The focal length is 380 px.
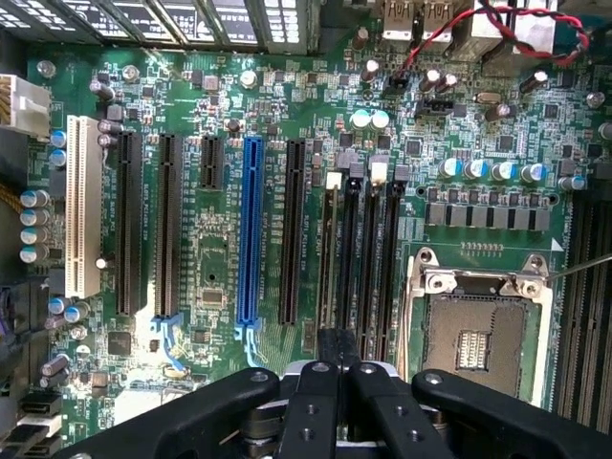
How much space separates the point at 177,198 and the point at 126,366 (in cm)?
9.2

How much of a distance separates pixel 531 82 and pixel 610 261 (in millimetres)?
98

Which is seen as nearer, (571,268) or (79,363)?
(571,268)

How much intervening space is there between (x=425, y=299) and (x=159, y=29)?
0.608 ft

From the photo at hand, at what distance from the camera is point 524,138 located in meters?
0.184

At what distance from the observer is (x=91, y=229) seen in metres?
0.179

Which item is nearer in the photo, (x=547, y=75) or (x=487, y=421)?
(x=487, y=421)

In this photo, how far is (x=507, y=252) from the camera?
18.9 cm

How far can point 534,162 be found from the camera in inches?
7.28

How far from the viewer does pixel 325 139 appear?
0.607 ft

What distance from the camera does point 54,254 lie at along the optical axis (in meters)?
0.187

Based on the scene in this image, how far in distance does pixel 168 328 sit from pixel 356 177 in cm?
11.3

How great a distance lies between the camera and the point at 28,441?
7.03 inches

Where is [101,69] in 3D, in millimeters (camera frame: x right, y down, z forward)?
(-99, -81, 182)

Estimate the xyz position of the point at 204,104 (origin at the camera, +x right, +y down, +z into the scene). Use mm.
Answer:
(-50, -63, 184)

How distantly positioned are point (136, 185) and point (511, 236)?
18.7cm

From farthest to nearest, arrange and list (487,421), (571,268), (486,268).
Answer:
(486,268) > (571,268) > (487,421)

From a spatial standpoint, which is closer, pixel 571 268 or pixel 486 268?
pixel 571 268

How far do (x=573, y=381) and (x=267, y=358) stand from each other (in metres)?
0.159

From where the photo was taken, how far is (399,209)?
7.18 inches

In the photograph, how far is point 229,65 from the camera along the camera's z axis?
18.3 centimetres

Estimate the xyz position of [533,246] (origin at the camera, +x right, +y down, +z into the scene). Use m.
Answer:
(0.115, 0.006, 0.188)

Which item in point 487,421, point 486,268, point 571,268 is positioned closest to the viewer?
point 487,421
